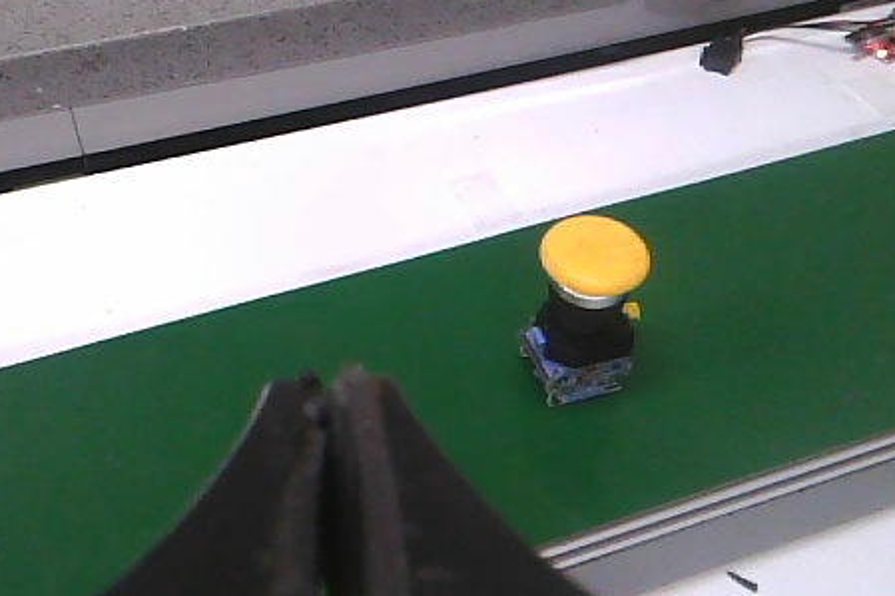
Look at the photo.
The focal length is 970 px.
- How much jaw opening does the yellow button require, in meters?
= 0.036
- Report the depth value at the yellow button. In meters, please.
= 0.342
